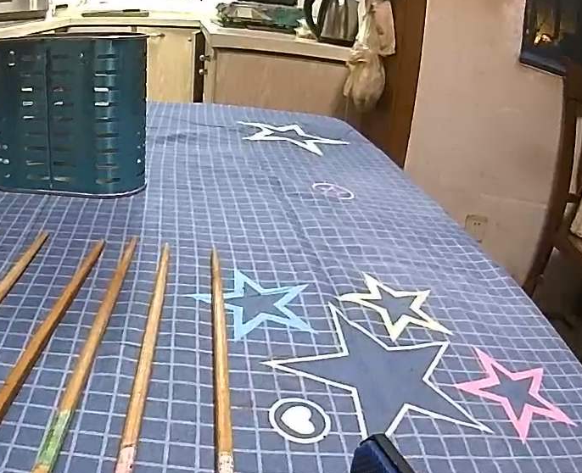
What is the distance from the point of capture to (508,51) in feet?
4.84

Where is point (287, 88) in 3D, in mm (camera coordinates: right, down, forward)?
(5, -486, 1691)

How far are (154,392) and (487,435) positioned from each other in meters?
0.17

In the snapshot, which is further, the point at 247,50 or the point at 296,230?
the point at 247,50

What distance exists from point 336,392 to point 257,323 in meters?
0.07

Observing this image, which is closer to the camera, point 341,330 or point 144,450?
point 144,450

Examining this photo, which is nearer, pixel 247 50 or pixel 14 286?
pixel 14 286

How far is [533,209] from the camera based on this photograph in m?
1.73

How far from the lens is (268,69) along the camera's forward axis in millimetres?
1652

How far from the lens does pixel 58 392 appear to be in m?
0.21

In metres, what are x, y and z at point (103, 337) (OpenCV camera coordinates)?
(-0.097, 0.053, 0.257)

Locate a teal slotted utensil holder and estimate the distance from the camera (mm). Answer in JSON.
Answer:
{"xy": [65, 115], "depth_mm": 399}

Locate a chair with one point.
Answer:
(576, 138)

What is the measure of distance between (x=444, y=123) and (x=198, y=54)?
68.05 inches

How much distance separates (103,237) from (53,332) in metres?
0.12

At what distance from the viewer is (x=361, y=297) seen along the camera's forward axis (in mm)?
338

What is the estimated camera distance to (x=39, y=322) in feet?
0.85

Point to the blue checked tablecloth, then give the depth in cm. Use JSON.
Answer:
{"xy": [310, 219], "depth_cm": 44.1}

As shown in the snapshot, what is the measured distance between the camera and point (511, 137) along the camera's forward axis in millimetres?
1597

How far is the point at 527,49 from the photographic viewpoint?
149.9 cm
